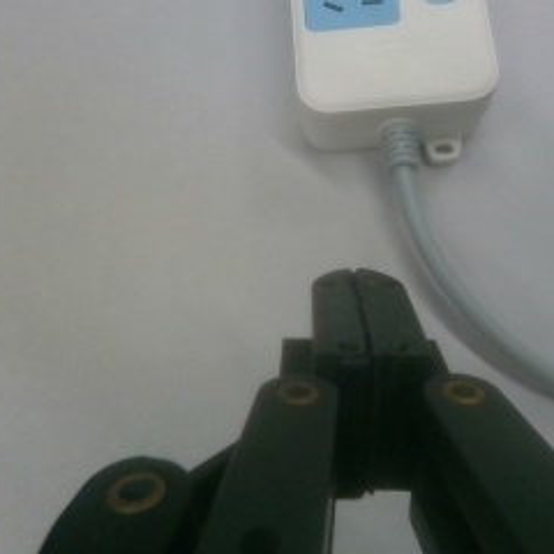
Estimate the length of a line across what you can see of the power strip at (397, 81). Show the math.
Physical span ≈ 6.7 cm
Edges: (298, 81), (495, 81)
Apparent span = 495 − 298 = 197 px
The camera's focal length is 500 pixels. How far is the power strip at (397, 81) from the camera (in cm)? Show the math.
Depth = focal length × physical span ÷ apparent span = 500 × 6.7 ÷ 197 = 17.0 cm
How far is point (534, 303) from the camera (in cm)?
18.0
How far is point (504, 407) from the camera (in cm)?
7.0
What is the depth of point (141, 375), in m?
0.182
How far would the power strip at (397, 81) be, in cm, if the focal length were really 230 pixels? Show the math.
Depth = focal length × physical span ÷ apparent span = 230 × 6.7 ÷ 197 = 7.8 cm
